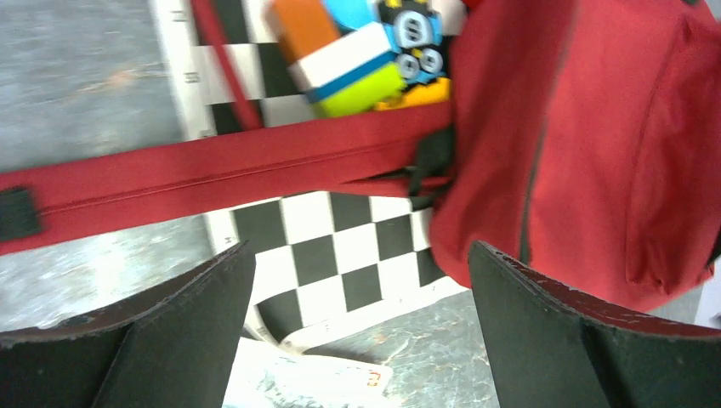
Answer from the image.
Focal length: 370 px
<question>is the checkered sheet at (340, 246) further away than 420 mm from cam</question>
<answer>no</answer>
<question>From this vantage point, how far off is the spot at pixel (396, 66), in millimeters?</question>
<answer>266 mm</answer>
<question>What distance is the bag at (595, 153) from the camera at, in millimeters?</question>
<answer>288 mm</answer>
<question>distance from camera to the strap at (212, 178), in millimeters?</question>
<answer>213 mm</answer>
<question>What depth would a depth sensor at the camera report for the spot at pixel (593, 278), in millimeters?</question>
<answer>296 mm</answer>
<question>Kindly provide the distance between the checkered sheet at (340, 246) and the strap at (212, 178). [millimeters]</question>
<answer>126 mm</answer>
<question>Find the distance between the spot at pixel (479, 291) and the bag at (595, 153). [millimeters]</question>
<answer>219 mm</answer>
